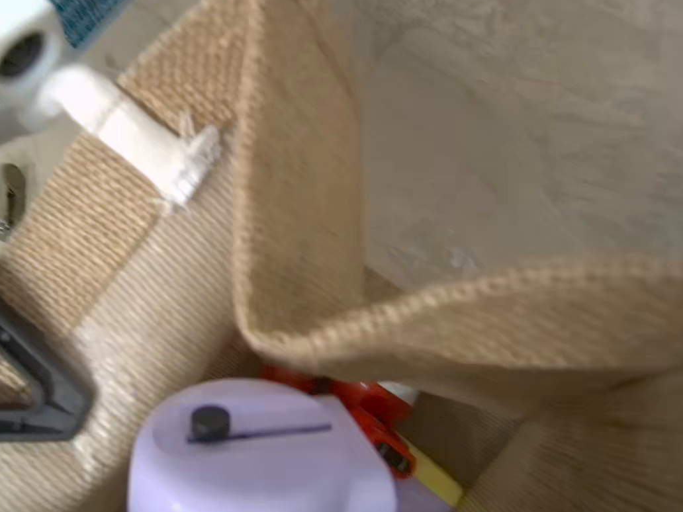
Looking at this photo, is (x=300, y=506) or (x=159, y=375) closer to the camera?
(x=300, y=506)

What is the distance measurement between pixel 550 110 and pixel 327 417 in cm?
32.3

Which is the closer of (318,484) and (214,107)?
(318,484)

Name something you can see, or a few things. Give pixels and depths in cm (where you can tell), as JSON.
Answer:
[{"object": "red flashlight", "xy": [370, 425]}, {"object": "yellow-collared flashlight", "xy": [427, 503], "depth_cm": 21.0}]

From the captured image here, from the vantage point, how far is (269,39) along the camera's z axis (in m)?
0.095

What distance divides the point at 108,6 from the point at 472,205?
0.463 metres

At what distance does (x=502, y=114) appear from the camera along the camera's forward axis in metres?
0.352

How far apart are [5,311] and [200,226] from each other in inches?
2.42

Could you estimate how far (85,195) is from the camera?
113 millimetres

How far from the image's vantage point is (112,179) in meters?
0.113

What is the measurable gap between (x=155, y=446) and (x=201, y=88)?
0.282ft

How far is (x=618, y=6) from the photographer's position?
37.5 cm

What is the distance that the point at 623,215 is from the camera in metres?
0.321

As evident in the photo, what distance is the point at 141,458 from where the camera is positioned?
0.065 metres

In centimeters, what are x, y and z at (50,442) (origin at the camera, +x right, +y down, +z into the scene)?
(-8.7, 5.2, 11.6)

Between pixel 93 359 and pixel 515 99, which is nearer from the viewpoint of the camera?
pixel 93 359

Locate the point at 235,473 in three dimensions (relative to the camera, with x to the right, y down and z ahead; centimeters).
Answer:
(-1.6, 3.1, 6.6)

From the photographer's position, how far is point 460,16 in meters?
0.384
